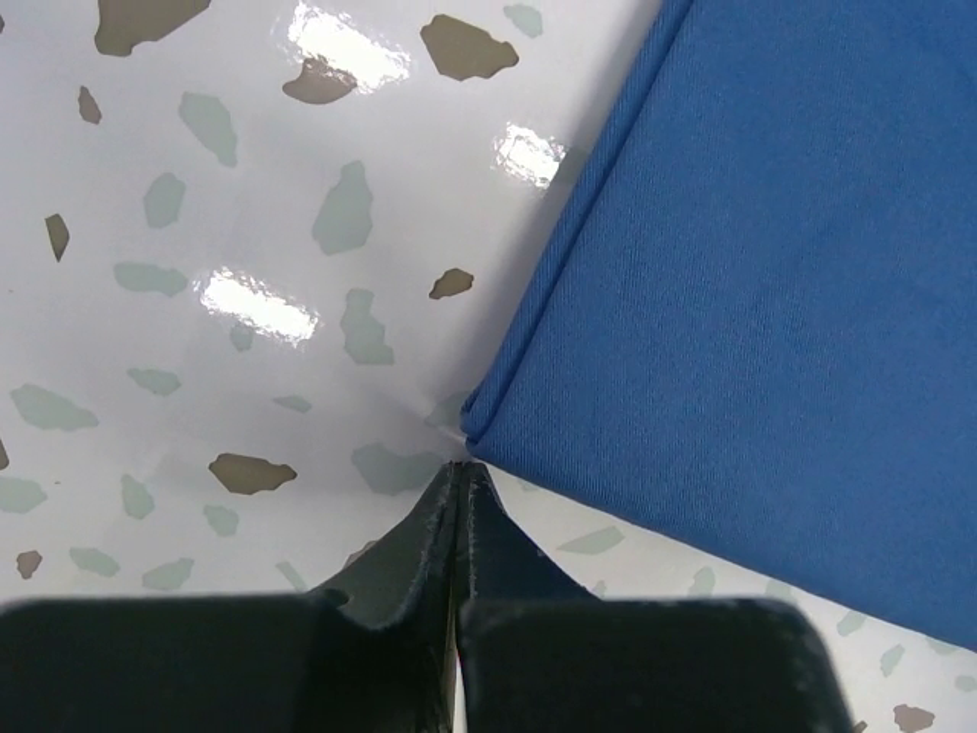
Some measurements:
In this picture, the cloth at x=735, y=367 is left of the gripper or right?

Right

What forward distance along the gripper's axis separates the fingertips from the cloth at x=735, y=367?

Roughly 15 millimeters

